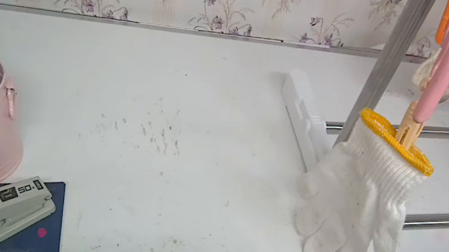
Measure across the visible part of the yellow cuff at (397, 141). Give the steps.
Actual size ≈ 7.4 cm
Edges: (362, 110), (432, 171)
Size in pixels = √((432 - 362)² + (171 - 110)²) = 93 px
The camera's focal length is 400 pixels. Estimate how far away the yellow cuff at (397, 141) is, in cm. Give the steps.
Distance from the camera = focal length × actual size / size in pixels = 400 × 7.4 / 93 = 31.8 cm
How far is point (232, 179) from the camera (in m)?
0.53
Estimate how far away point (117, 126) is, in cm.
54.7
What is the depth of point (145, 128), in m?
0.56
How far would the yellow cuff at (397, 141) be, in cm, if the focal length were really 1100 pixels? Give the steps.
Distance from the camera = focal length × actual size / size in pixels = 1100 × 7.4 / 93 = 87.5 cm
